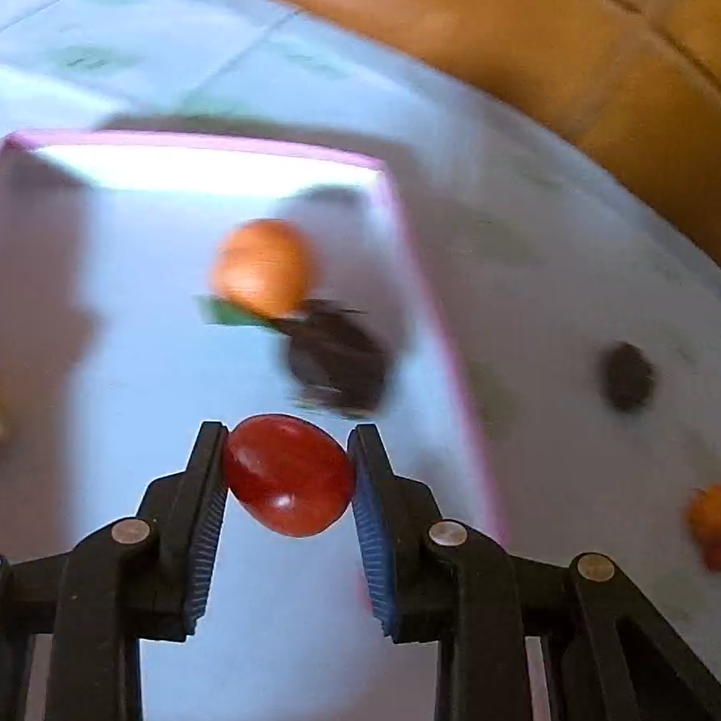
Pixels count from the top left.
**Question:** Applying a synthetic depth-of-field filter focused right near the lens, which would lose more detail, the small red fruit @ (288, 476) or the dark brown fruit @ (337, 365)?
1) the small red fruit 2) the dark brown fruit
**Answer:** 2

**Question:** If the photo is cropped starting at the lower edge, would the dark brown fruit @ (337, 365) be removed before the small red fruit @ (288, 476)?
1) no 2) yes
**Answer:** 1

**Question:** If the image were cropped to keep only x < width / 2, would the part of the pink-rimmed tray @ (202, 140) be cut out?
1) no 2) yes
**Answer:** 1

